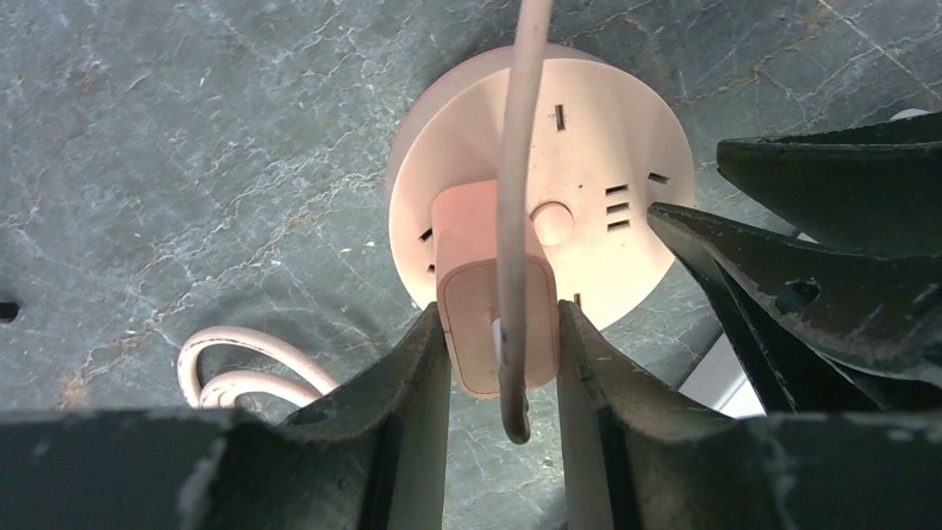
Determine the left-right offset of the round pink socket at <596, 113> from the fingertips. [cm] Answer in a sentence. To be in line with the round pink socket at <596, 113>, the fingertips should slide 2.6 cm right.
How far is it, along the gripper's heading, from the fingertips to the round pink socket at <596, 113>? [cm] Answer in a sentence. The remaining forward travel before the fingers are even with the round pink socket at <596, 113> is 4.3 cm.
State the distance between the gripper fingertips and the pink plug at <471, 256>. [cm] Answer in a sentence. The straight-line distance between the gripper tips and the pink plug at <471, 256> is 3.6 cm.
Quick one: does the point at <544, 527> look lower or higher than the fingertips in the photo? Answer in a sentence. The point at <544, 527> is lower in the photo.
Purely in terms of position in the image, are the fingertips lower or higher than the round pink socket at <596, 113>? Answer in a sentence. The fingertips are lower in the image.
